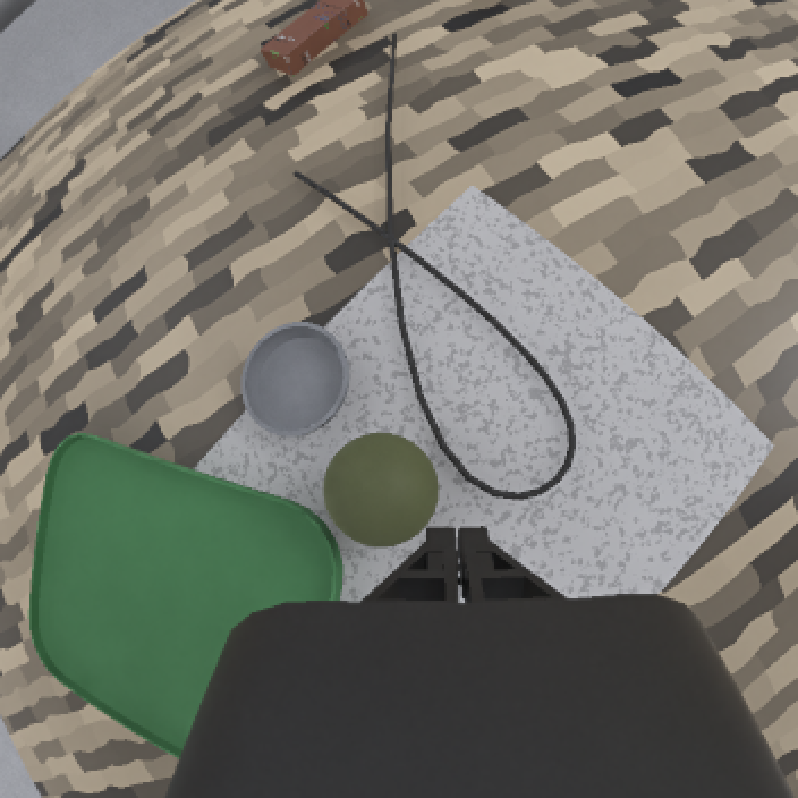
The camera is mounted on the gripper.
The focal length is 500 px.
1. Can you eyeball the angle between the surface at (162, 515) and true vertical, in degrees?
90°
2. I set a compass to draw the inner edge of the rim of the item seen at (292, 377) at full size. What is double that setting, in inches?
2.4 in
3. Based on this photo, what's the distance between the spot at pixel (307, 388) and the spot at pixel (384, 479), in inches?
3.8 in
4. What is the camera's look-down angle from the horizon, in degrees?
74°
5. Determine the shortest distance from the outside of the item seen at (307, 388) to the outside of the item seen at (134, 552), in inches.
1.4 in
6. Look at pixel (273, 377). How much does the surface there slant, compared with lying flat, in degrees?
1°
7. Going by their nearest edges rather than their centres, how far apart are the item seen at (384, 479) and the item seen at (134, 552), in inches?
0.7 in
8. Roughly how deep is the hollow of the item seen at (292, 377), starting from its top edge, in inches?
0.4 in
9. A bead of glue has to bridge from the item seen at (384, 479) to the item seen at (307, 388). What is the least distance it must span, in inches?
1.0 in
